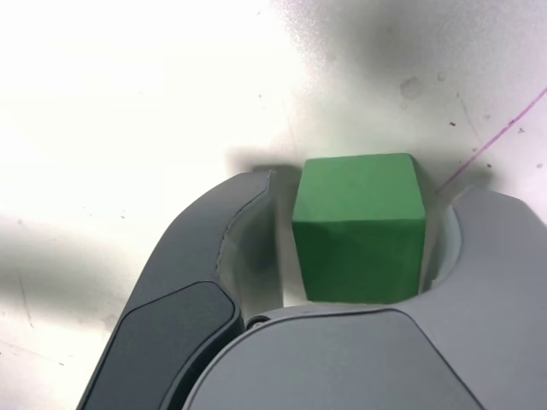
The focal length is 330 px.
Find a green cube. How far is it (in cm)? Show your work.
Position in the image: (358, 226)
Opposite edges: (293, 228), (425, 228)
Size in pixels = 425 - 293 = 132 px
Actual size: about 4.0 cm
Depth = focal length * actual size / size in pixels = 330 * 4.0 / 132 = 10.0 cm
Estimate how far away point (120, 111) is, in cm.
13.9
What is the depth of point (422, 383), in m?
0.049
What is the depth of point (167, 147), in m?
0.146
